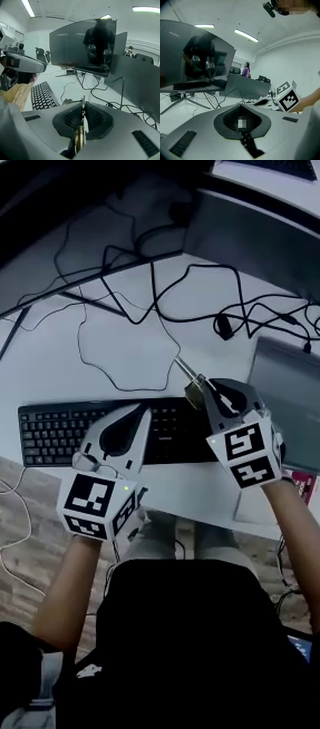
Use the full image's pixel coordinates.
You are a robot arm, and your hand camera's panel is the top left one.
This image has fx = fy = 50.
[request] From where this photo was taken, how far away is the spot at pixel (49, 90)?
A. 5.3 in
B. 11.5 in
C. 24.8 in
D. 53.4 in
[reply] B
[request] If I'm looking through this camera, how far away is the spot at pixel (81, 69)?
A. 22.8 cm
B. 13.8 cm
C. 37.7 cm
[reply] C
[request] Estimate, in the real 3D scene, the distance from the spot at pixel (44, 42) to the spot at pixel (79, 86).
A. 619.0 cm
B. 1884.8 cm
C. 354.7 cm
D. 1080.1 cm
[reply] C
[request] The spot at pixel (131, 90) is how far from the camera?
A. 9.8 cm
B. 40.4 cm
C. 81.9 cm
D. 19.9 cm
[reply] D
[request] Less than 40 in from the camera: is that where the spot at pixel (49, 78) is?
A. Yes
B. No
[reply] A
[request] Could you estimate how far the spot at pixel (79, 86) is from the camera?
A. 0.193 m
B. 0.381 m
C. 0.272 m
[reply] B
